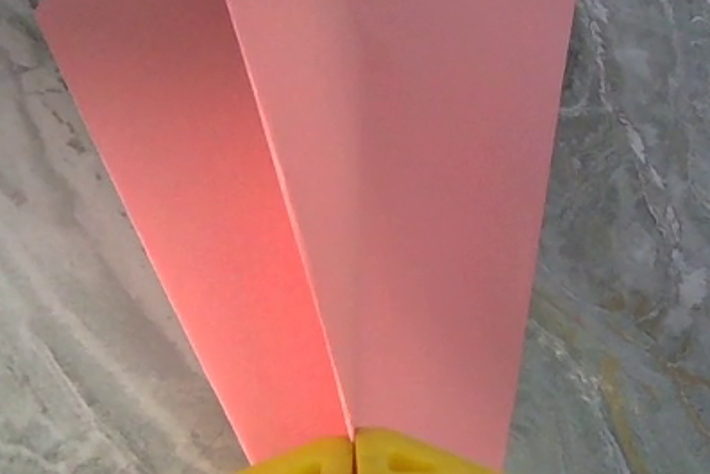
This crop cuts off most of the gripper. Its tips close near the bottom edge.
[request] What lateral offset separates the paper at pixel [331, 170] from the gripper's fingertips?
[reply] left: 4 mm
[request] How far away along the pointing direction is the paper at pixel [331, 170] from the gripper fingertips?
[reply] about 46 mm
